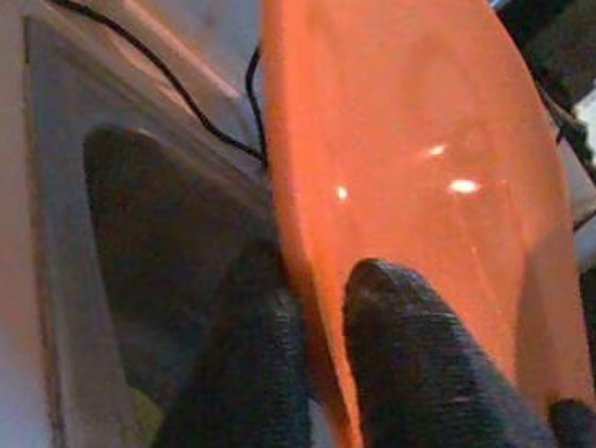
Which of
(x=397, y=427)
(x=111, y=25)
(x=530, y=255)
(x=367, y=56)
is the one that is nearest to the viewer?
(x=397, y=427)

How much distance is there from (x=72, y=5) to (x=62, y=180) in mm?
237

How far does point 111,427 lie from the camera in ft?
0.63

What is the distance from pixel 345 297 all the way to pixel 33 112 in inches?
10.00

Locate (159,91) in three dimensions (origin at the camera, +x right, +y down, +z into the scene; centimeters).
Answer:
(-10.7, -10.2, 50.6)

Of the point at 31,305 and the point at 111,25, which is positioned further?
the point at 111,25

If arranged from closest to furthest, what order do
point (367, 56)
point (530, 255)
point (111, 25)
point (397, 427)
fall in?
point (397, 427)
point (367, 56)
point (530, 255)
point (111, 25)

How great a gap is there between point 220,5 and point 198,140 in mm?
117

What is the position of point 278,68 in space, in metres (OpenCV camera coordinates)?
(-0.003, -0.022, 0.095)

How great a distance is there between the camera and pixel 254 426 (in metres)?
0.06

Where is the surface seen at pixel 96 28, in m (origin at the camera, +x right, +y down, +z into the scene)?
(-0.149, -0.144, 0.479)

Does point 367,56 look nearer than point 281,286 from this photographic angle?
No

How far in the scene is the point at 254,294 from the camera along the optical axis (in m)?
0.08

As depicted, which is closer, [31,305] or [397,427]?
[397,427]

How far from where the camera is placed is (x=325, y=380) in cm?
8.8

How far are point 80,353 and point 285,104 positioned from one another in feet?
0.46

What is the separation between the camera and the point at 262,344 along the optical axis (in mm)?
72

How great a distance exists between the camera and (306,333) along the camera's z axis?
0.09m

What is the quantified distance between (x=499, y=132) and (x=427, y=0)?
0.06 m

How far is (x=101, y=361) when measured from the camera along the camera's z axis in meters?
0.21

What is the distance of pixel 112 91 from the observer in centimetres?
42.1

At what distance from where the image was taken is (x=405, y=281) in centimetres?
8.6

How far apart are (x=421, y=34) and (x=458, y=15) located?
0.02 meters
